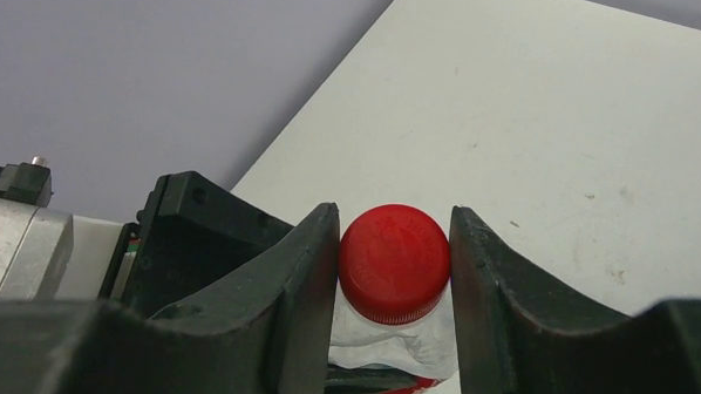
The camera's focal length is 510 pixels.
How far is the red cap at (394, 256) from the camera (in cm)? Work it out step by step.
Physical size ≈ 3.0 cm
Edges: (394, 204), (394, 324)
Size in pixels = 324 - 204 = 120 px
Depth = focal length · physical size / size in pixels = 510 · 3.0 / 120 = 12.8 cm
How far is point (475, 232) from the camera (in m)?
0.12
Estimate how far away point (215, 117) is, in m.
0.71
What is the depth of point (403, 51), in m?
0.80
